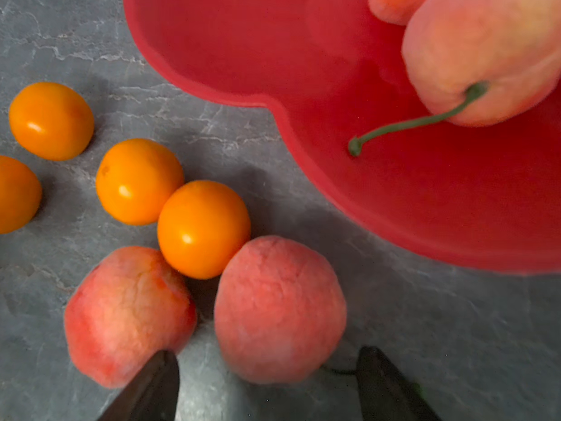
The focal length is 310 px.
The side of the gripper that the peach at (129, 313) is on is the left.
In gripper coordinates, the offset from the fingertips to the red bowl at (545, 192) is 6.4 cm right, 5.6 cm up and 0.1 cm forward.
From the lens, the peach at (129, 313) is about 9.0 cm away.
